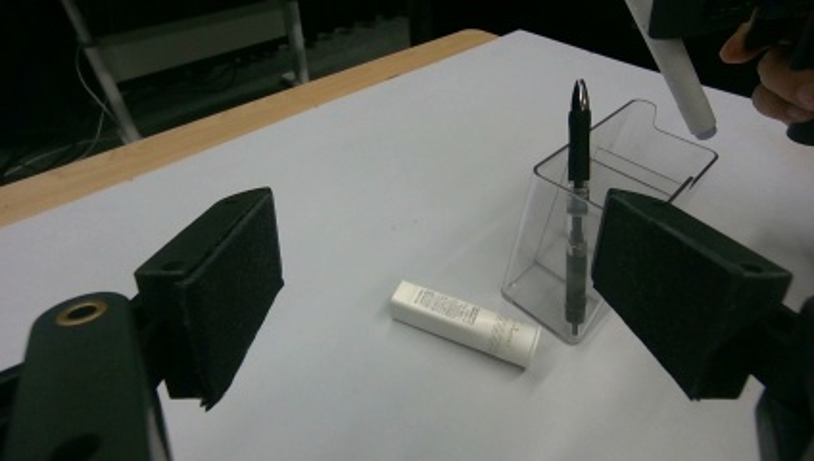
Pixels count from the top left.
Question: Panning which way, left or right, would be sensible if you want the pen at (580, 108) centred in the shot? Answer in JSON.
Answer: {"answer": "right"}

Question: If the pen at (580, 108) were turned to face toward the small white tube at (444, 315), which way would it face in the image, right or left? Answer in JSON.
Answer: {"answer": "left"}

